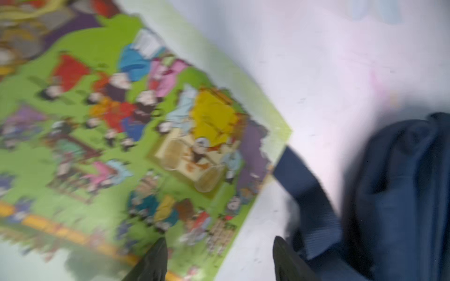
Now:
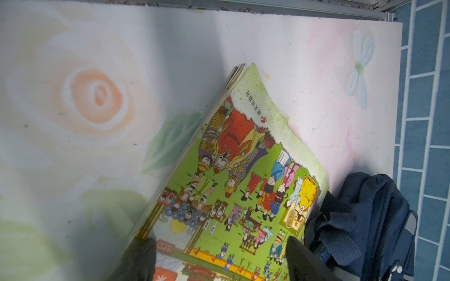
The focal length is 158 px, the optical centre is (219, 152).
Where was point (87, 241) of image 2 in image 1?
out of view
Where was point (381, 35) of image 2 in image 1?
out of view
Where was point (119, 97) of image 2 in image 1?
out of view
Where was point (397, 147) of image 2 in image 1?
out of view
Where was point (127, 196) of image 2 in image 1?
out of view
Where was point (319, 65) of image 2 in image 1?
[282, 11]
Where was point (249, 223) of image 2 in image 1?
moved
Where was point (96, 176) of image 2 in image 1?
out of view
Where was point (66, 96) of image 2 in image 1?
out of view
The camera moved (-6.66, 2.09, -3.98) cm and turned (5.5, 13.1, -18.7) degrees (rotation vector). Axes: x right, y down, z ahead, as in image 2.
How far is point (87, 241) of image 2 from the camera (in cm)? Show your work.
Match in image 1: out of view, so can't triangulate
Depth ≈ 8.0 cm
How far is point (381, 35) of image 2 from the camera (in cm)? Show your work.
Match in image 1: out of view, so can't triangulate
Depth ≈ 26.9 cm
